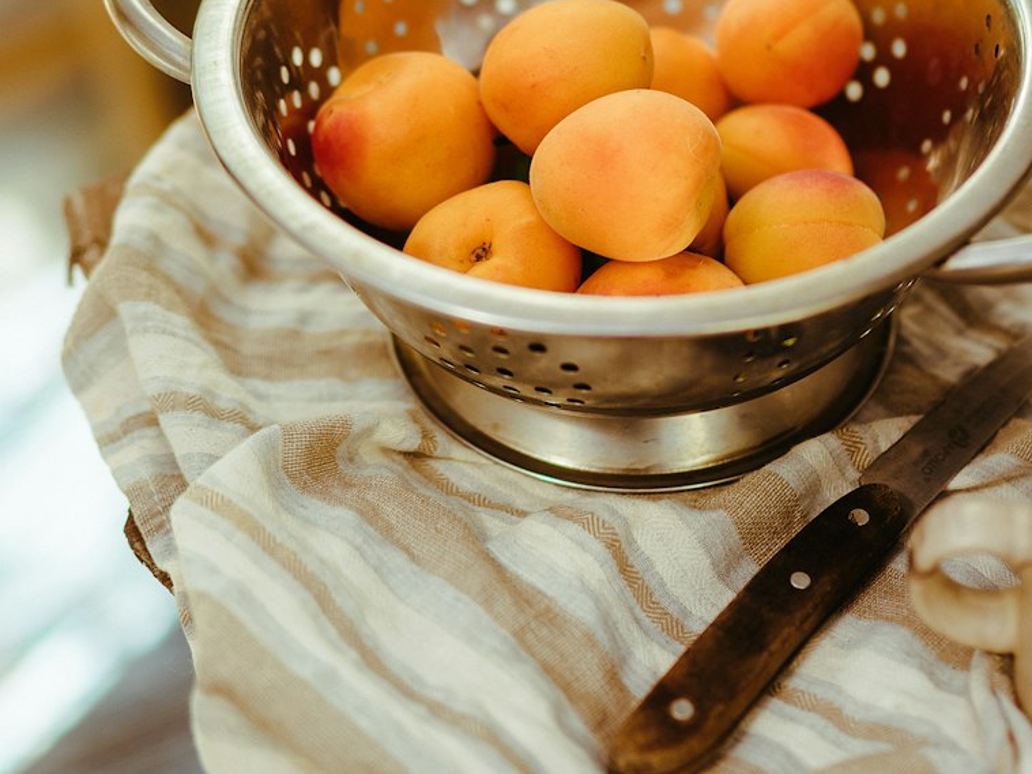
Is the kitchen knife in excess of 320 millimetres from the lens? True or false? True.
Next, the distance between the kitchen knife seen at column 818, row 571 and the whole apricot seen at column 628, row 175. 109 millimetres.
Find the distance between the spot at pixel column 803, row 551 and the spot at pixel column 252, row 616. 135 millimetres.
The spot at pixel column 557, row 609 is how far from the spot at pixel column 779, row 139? 149 millimetres.
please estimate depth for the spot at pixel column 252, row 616 639 millimetres.
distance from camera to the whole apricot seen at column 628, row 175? 664 millimetres.
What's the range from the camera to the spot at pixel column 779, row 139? 727 millimetres.
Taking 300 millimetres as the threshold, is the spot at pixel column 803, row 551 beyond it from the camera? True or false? True.
